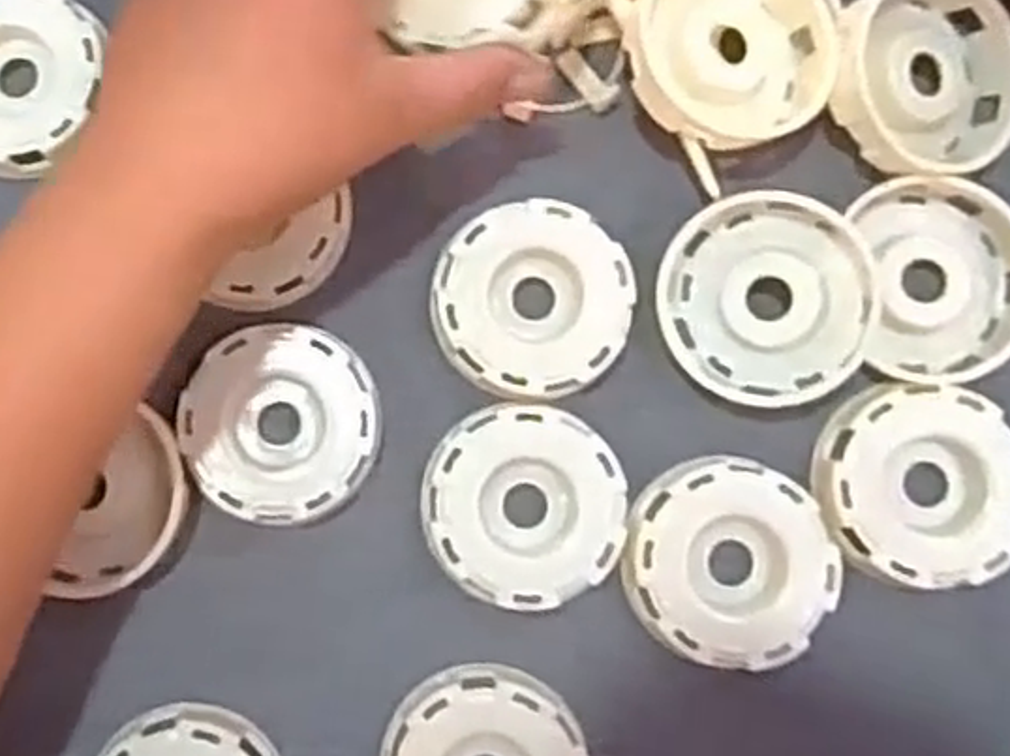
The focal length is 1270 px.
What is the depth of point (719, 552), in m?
0.403
